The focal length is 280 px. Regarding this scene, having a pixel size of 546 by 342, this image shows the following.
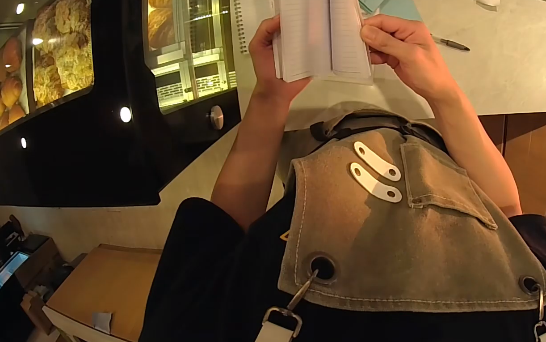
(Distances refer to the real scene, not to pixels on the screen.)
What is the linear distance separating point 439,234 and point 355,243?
7.9 cm

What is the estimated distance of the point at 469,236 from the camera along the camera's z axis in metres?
0.198

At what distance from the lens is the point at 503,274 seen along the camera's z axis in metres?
0.160

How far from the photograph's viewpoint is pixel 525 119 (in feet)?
2.300

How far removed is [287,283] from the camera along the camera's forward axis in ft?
0.576

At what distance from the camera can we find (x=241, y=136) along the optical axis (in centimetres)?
39.4

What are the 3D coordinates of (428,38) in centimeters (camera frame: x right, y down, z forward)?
(16.8, -14.9, 24.5)

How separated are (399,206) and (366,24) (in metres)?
0.202

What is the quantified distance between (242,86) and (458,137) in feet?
1.229

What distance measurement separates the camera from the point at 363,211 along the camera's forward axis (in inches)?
9.19

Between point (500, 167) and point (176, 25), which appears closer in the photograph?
point (500, 167)

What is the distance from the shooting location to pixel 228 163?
40.6 cm

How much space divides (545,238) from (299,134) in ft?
1.478

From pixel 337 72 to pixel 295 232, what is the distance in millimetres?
237

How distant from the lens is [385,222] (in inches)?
8.88

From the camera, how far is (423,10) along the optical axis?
390 mm

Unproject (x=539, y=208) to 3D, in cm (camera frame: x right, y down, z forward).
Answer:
(87.2, 15.5, 59.3)

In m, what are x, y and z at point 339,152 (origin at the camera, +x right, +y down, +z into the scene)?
(0.065, -0.018, 0.262)

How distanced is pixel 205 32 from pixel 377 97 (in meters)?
0.427

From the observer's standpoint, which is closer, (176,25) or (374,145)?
(374,145)
